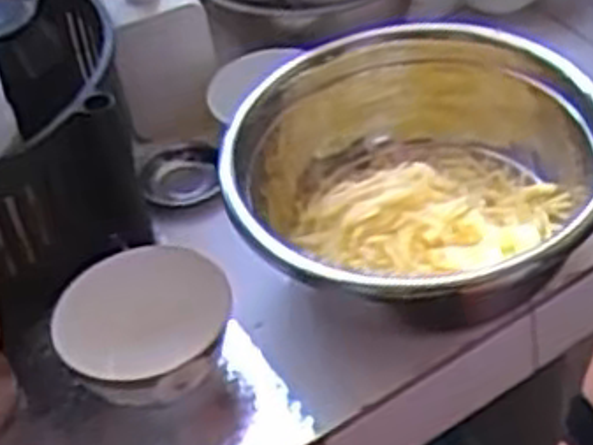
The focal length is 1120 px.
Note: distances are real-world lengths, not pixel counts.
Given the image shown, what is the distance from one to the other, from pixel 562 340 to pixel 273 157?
256 mm

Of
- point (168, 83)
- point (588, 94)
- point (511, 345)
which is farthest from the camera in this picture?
point (168, 83)

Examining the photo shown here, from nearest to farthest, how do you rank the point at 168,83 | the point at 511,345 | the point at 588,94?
the point at 588,94, the point at 511,345, the point at 168,83

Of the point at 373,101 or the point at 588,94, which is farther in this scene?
the point at 373,101

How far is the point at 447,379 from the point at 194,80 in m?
0.32

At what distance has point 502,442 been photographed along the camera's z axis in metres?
1.19

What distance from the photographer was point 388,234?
772 mm

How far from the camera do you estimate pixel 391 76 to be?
0.84m

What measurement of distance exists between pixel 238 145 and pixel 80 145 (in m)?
0.11

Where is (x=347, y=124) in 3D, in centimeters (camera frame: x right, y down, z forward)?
(3.9, -7.5, 85.2)

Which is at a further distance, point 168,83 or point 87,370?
point 168,83

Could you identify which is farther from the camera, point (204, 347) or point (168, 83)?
point (168, 83)

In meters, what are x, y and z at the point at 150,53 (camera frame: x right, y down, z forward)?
(-0.113, -0.132, 0.886)

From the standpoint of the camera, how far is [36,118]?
773mm

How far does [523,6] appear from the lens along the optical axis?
1007 mm

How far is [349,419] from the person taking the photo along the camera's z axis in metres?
0.74

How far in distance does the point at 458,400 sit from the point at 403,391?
5.9 centimetres

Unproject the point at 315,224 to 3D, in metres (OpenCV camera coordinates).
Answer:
(0.015, 0.001, 0.827)

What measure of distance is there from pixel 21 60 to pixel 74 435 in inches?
10.13

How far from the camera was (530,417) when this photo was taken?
1164 millimetres

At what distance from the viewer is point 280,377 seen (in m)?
0.78

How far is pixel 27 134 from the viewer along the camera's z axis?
0.77 metres

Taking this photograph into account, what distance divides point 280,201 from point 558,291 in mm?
216
